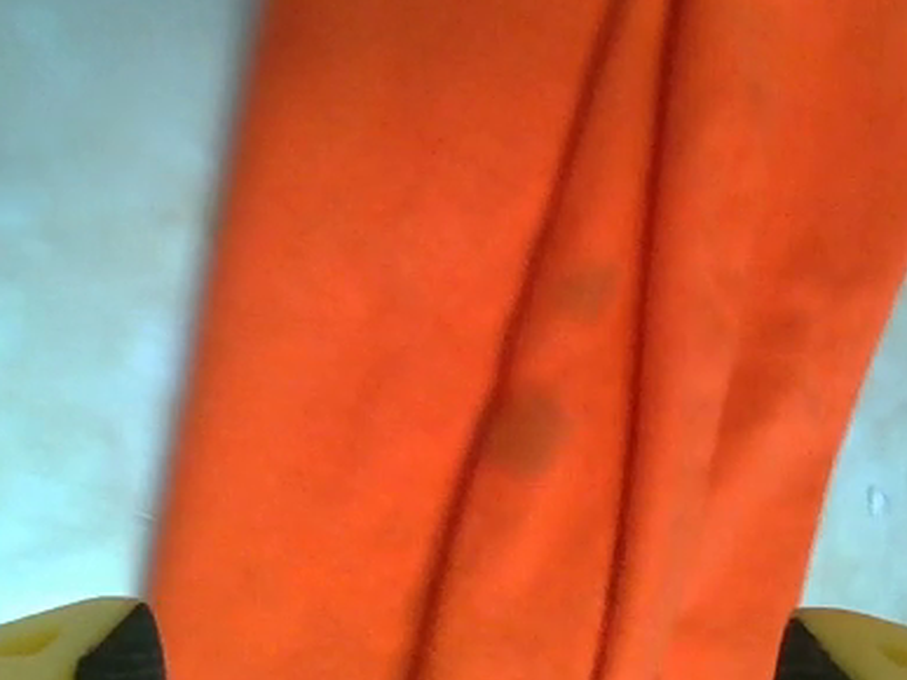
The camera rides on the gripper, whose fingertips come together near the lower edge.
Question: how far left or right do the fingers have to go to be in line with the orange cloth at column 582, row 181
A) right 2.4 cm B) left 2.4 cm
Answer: A

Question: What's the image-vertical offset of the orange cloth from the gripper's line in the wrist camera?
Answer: up 1.2 cm

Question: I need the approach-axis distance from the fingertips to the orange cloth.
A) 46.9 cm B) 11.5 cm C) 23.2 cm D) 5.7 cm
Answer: B

